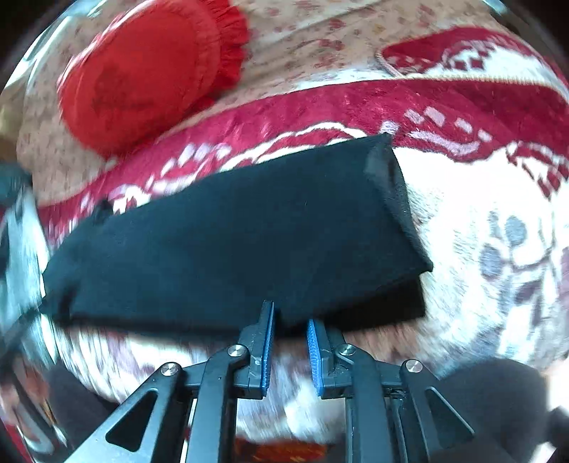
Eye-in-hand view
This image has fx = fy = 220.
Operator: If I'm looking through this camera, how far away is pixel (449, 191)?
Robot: around 5 in
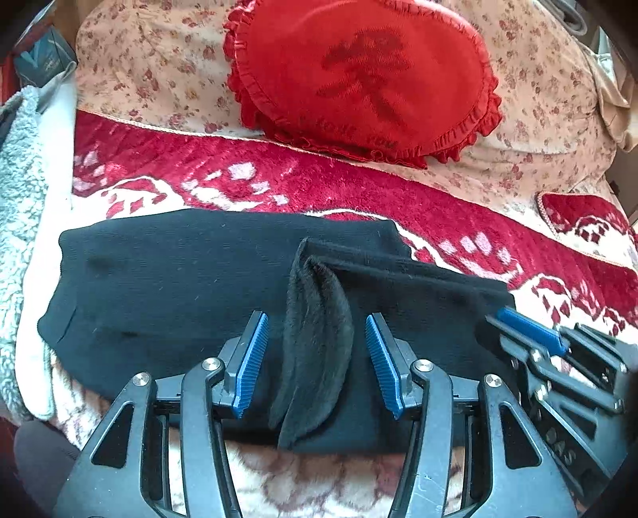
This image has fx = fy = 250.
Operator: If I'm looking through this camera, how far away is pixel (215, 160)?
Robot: around 9 in
